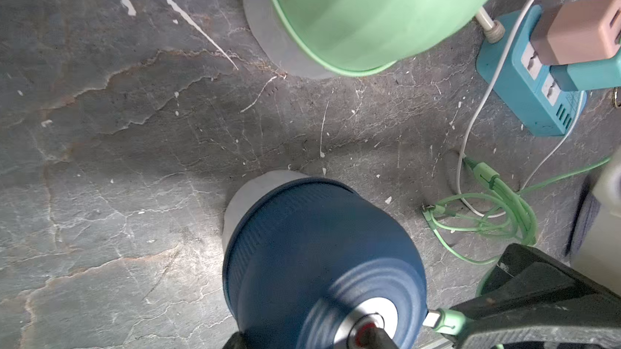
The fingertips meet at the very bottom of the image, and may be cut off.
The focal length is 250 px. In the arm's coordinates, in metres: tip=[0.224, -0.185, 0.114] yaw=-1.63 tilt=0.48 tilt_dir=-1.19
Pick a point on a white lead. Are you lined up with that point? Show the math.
White lead: pixel (491, 27)
Going straight down, the gripper lands at: (308, 346)
Error right in the image: about 0.220 m
Error up in the image: about 0.158 m
Image right, in the arm's axes = (cos(yaw), sin(yaw)) = (cos(-1.63), sin(-1.63)) = (-0.059, -0.998)
Image up, in the arm's axes = (-sin(yaw), cos(yaw)) = (0.998, -0.059)
Move = error right * image right + error up * image up = 0.220 * (-0.059, -0.998) + 0.158 * (0.998, -0.059) = (0.145, -0.229) m
Goal = tip + move = (0.224, -0.185) + (0.145, -0.229) = (0.369, -0.414) m
Length of the move = sqrt(0.145^2 + (-0.229)^2) = 0.271 m
Lined up (within 0.02 m)? 0.271 >= 0.02, so no
